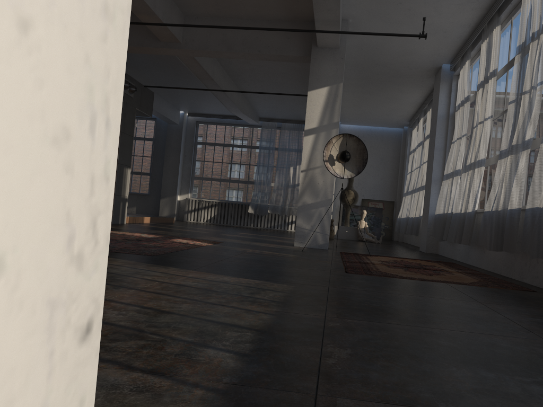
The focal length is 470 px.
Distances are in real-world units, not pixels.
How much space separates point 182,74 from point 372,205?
8.01 metres

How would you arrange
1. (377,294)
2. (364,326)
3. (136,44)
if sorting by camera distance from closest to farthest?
(364,326)
(377,294)
(136,44)

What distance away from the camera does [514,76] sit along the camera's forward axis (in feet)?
19.9

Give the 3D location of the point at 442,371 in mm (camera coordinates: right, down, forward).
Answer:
(536, 561, 1665)

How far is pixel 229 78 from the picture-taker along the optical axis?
1220 cm

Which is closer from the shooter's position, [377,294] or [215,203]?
[377,294]

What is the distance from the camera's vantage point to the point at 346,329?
2178 mm

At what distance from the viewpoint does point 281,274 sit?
406 centimetres

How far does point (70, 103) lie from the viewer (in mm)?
319

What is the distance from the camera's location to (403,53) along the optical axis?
9.43 meters

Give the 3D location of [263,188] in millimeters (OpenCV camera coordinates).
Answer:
(-1000, -916, 16946)

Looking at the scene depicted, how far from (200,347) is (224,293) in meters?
1.15

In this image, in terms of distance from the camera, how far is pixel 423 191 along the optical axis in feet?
38.3

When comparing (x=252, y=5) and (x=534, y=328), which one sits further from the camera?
(x=252, y=5)

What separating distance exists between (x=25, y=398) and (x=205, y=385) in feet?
3.63

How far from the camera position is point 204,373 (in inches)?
56.3

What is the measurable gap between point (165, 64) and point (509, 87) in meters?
8.11

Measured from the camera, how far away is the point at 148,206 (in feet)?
57.7

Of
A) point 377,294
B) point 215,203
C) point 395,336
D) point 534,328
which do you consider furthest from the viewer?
point 215,203

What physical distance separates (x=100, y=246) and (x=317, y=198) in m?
7.73

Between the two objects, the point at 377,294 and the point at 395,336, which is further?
the point at 377,294

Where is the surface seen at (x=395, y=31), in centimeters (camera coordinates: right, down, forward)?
(186, -326, 836)

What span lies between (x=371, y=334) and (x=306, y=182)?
607 cm
